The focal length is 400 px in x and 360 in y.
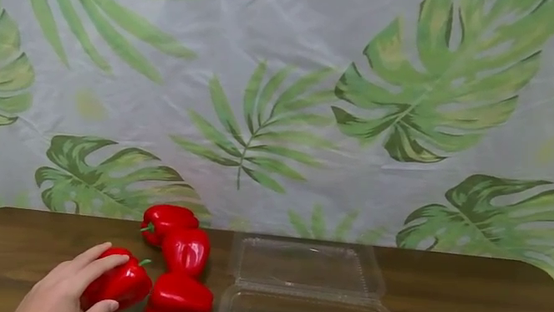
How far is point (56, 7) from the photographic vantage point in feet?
1.579

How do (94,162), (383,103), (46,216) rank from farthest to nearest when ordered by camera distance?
(46,216) > (94,162) > (383,103)

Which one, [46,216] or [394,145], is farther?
[46,216]

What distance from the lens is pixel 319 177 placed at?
24.91 inches

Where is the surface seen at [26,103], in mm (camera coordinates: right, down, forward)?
(-362, -86, 558)

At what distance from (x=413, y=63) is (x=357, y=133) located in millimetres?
112

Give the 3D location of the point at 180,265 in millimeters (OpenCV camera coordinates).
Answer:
(-138, 175, 557)

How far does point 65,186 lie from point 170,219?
19.7cm

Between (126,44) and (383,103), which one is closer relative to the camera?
(126,44)

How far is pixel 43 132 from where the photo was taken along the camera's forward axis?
0.585m

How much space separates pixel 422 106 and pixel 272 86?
19.3 centimetres

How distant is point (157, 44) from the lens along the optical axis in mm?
498

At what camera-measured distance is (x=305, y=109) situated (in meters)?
0.555

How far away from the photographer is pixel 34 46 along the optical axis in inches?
20.00

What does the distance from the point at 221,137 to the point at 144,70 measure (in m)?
0.144

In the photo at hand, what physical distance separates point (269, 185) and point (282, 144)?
0.086 metres

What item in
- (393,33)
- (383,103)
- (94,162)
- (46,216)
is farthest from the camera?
(46,216)

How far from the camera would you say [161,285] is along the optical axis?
498 millimetres

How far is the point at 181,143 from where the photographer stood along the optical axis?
594 millimetres

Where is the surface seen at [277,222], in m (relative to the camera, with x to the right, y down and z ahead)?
(0.001, 0.130, 0.710)

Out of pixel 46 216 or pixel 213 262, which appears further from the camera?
pixel 46 216

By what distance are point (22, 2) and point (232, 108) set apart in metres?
0.291

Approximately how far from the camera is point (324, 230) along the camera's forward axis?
2.365 ft
